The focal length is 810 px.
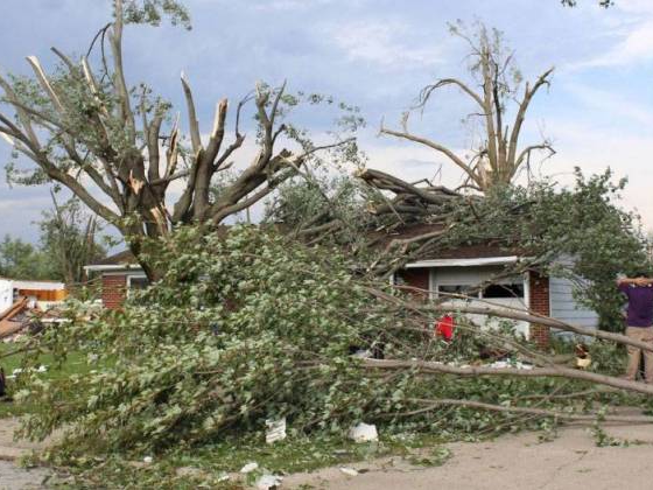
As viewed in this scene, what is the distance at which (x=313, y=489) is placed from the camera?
5.86m

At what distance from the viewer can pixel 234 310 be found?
29.4 feet

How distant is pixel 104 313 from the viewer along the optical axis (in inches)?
331

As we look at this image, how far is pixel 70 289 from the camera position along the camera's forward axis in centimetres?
983

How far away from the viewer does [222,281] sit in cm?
917

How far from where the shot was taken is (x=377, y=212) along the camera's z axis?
17.0 meters

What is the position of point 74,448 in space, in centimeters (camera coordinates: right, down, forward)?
(-216, 174, 692)

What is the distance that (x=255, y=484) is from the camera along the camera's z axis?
5992mm

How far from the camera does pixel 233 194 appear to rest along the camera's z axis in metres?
17.2

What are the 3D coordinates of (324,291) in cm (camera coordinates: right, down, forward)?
(-2, 47, 830)

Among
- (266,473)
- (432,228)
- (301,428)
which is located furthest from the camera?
(432,228)

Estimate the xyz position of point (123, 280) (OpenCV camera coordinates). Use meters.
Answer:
(-6.06, 1.06, 24.17)

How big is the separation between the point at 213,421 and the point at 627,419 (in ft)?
12.8

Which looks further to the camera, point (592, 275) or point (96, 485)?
point (592, 275)

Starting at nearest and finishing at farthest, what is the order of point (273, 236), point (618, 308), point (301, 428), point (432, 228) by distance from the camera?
point (301, 428)
point (273, 236)
point (618, 308)
point (432, 228)

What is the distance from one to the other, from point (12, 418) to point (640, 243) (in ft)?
36.1

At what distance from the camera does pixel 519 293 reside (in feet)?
59.7

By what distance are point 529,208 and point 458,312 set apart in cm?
757

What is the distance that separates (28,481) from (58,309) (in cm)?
285

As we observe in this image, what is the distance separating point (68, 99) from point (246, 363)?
1106 centimetres

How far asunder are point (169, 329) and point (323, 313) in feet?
5.22

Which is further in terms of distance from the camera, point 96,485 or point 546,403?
point 546,403

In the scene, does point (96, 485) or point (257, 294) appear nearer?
point (96, 485)
